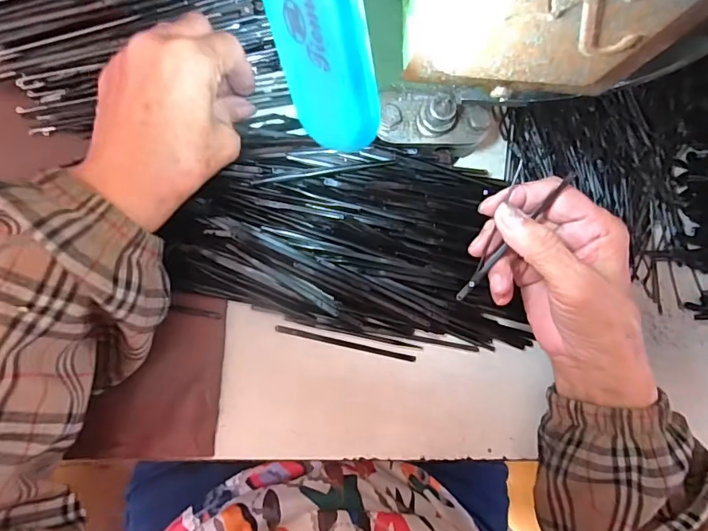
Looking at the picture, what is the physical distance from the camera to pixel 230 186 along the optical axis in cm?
30.1

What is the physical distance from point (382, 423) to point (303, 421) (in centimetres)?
5.5

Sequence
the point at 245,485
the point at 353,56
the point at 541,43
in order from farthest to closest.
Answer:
1. the point at 245,485
2. the point at 541,43
3. the point at 353,56

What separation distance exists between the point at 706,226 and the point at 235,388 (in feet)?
1.201

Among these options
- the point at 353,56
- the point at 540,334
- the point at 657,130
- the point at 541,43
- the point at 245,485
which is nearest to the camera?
the point at 353,56

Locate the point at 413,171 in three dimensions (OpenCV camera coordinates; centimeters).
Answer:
(4.1, -6.5, 31.5)

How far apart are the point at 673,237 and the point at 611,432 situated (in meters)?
0.174

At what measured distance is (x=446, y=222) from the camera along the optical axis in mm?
315

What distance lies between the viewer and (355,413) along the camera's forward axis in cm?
31.7

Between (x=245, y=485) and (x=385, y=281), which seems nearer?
(x=385, y=281)

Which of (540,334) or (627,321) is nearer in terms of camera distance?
(627,321)

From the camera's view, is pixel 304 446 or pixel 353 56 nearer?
pixel 353 56

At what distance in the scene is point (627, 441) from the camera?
0.266m

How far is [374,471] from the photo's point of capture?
0.377 m

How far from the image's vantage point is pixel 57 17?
296mm

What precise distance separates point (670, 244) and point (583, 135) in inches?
4.33

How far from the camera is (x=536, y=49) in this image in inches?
6.12

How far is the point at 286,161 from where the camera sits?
0.306 metres

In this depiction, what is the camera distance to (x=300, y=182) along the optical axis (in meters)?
0.303

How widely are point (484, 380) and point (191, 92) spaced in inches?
10.43

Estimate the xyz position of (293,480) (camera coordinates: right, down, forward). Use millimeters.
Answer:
(-48, 168, 357)

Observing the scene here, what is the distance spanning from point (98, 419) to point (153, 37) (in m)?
0.234

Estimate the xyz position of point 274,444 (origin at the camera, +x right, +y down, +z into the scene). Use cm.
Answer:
(-5.4, 12.1, 31.0)
